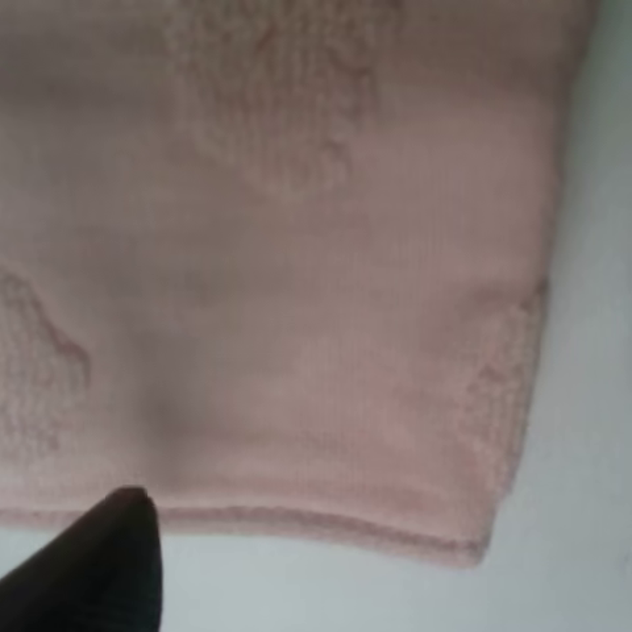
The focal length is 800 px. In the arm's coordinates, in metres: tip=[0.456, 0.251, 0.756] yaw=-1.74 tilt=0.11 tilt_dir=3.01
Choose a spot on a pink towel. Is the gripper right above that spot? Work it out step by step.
Pink towel: at (254, 223)
Spot straight below the gripper: (404, 426)
Gap right in the picture ≈ -0.024 m
Gap up in the picture ≈ 0.039 m
Picture right, in the arm's axes = (cos(yaw), sin(yaw)) = (cos(-1.74), sin(-1.74)) = (-0.168, -0.986)
Picture up, in the arm's axes = (-sin(yaw), cos(yaw)) = (0.986, -0.168)
Move = gap right * picture right + gap up * picture up = -0.024 * (-0.168, -0.986) + 0.039 * (0.986, -0.168) = (0.042, 0.017) m
New position = tip + move = (0.456, 0.251) + (0.042, 0.017) = (0.498, 0.268) m
Distance to move = sqrt(0.042^2 + 0.017^2) = 0.045 m
Lined up (within 0.02 m)? 0.045 >= 0.02, so no
